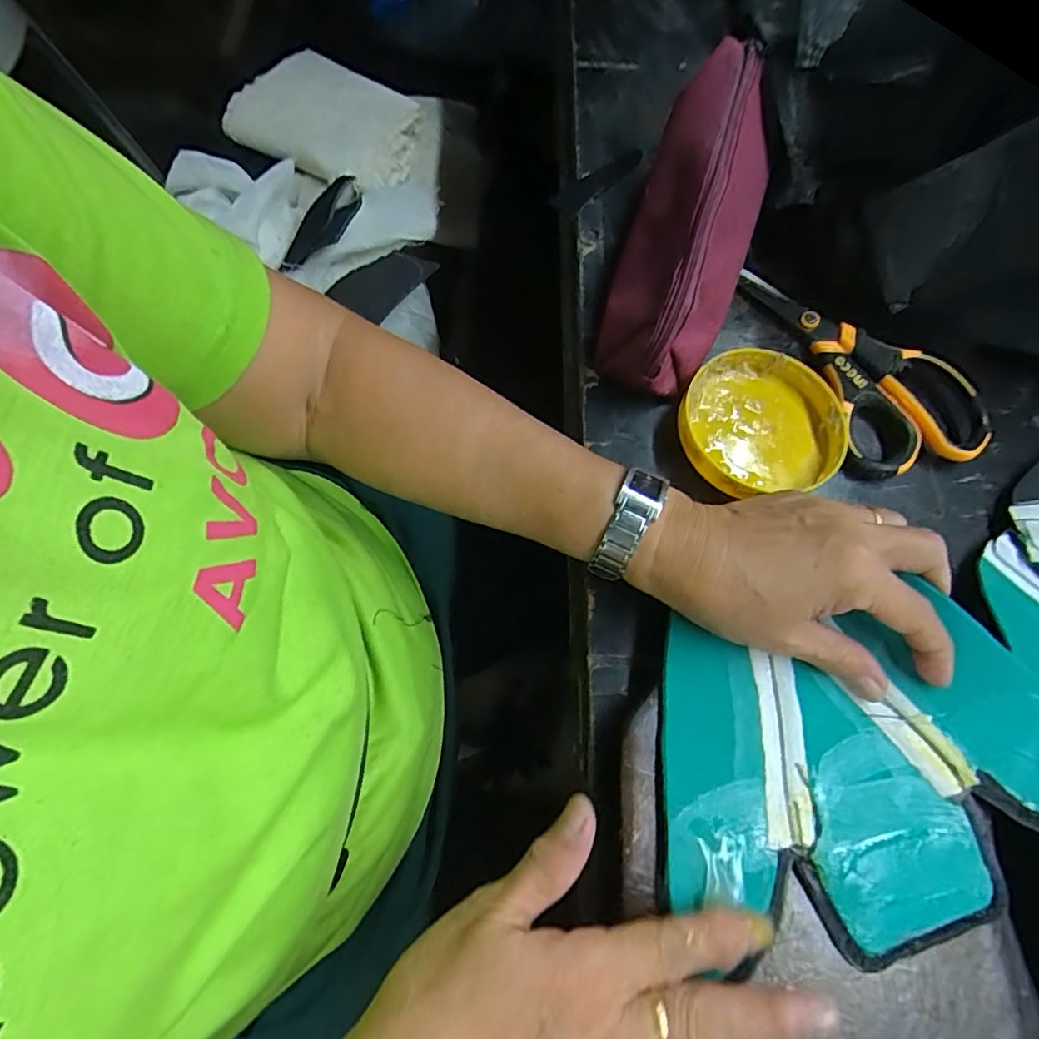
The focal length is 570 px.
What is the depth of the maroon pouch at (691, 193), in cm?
32.0
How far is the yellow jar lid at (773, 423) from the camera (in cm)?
33.1
